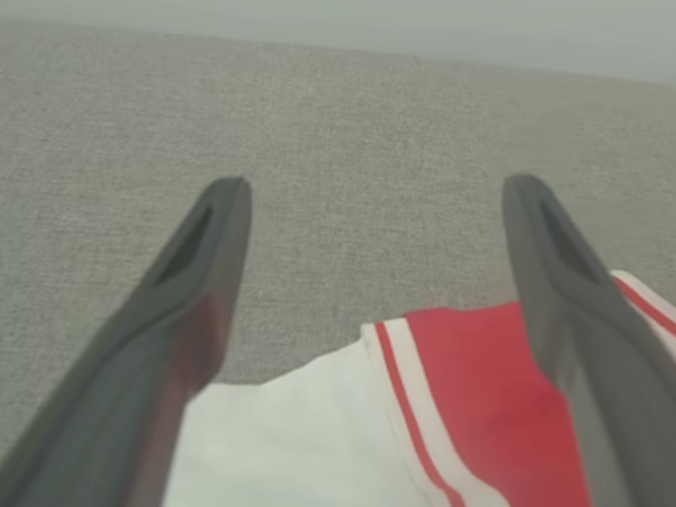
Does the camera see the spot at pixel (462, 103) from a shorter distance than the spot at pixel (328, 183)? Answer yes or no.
no
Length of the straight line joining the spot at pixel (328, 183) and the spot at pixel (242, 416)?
That's roughly 12.2 cm.
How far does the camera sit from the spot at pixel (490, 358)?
I'd say 22.4 cm.
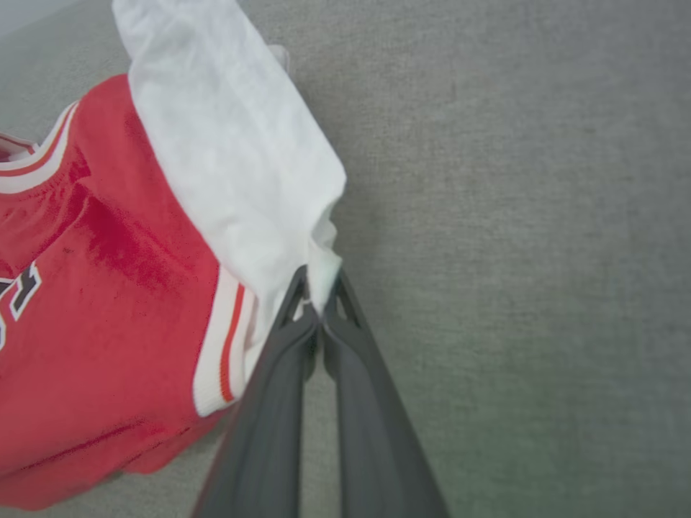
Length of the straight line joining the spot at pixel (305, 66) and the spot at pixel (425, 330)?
That's roughly 14.1 cm.
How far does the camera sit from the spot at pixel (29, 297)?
I'd say 12.6 cm.
